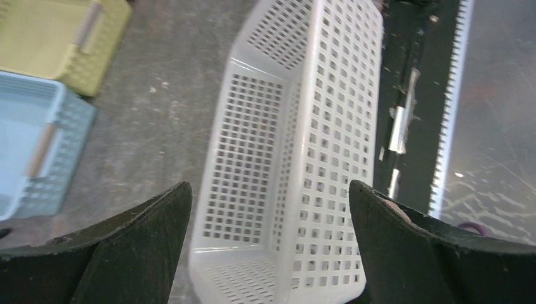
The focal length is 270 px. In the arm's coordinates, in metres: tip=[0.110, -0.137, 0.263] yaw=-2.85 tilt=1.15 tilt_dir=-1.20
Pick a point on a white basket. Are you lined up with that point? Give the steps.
White basket: at (263, 191)
Going straight down, the gripper lands at: (303, 210)
Gap right in the image ≈ -0.052 m
Gap up in the image ≈ 0.025 m
Image right, in the arm's axes = (cos(yaw), sin(yaw)) = (cos(-2.85), sin(-2.85)) = (-0.958, -0.287)
Image up, in the arm's axes = (-sin(yaw), cos(yaw)) = (0.287, -0.958)
Move = gap right · image right + gap up · image up = -0.052 · (-0.958, -0.287) + 0.025 · (0.287, -0.958) = (0.057, -0.009) m
Target = tip + move = (0.110, -0.137) + (0.057, -0.009) = (0.167, -0.146) m
Distance to move = √(0.057² + (-0.009)²) = 0.058 m
Lined up (within 0.02 m)? 0.058 ≥ 0.02, so no
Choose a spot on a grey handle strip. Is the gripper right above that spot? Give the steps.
Grey handle strip: at (49, 130)
Going straight down, the gripper lands at: (303, 210)
Gap right in the image ≈ -0.355 m
Gap up in the image ≈ 0.113 m
Image right, in the arm's axes = (cos(yaw), sin(yaw)) = (cos(-2.85), sin(-2.85)) = (-0.958, -0.287)
Image up, in the arm's axes = (-sin(yaw), cos(yaw)) = (0.287, -0.958)
Move = gap right · image right + gap up · image up = -0.355 · (-0.958, -0.287) + 0.113 · (0.287, -0.958) = (0.373, -0.006) m
Target = tip + move = (0.110, -0.137) + (0.373, -0.006) = (0.483, -0.143) m
Distance to move = √(0.373² + (-0.006)²) = 0.373 m
Lined up (within 0.02 m)? 0.373 ≥ 0.02, so no
